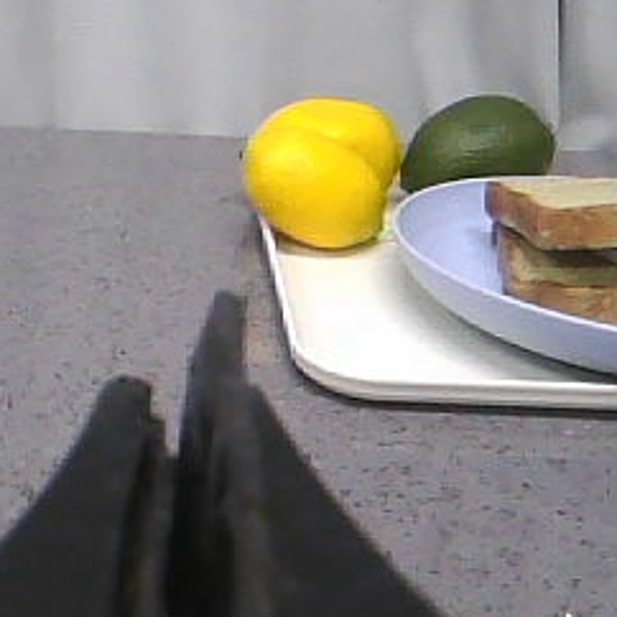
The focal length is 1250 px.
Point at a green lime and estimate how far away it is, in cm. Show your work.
Location: (485, 136)
Endpoints: (409, 147), (548, 130)
Size in the image = sqrt((548 - 409)^2 + (147 - 130)^2) = 140 px
Actual size: about 7.6 cm
Distance = focal length * actual size / size in the image = 1250 * 7.6 / 140 = 67.9 cm
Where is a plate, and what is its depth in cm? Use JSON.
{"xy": [439, 225], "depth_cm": 64.2}
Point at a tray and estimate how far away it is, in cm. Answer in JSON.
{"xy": [365, 332], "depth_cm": 56.4}
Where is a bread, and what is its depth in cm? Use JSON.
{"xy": [559, 212], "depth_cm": 53.3}
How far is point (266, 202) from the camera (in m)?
0.633
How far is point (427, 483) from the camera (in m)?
0.451
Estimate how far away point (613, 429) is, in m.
0.497
